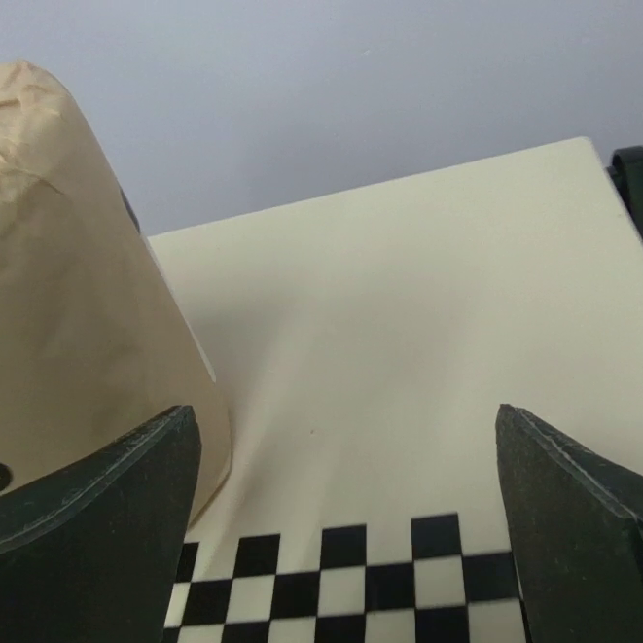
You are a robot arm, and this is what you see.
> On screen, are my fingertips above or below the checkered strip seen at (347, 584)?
above
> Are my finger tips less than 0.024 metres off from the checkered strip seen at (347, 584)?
no
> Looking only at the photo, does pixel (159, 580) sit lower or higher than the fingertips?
lower
